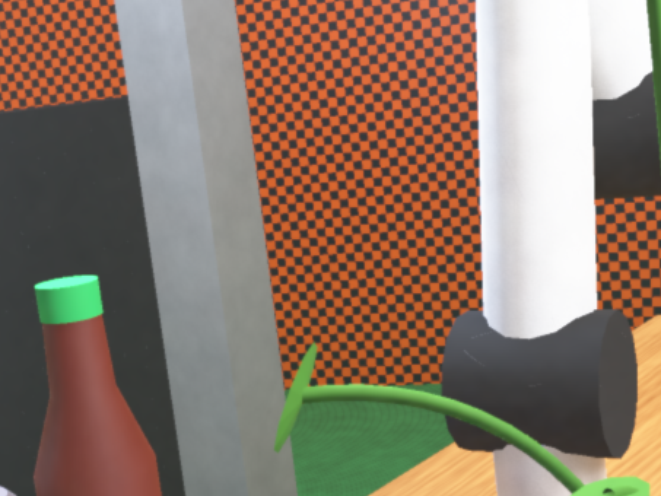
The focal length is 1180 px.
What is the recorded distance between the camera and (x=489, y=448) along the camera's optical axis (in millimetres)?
565

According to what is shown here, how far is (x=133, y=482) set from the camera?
1.846ft

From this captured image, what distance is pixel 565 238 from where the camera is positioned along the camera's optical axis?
0.547 meters

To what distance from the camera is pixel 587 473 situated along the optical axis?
0.554 m

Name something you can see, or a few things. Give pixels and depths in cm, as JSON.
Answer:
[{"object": "bottle", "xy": [98, 483], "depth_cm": 55.4}]

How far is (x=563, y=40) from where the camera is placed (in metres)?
0.550

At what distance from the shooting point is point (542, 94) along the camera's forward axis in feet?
1.797

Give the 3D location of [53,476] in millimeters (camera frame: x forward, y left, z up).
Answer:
(558, 131, -108)

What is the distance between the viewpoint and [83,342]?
560 millimetres

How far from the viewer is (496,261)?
21.96 inches
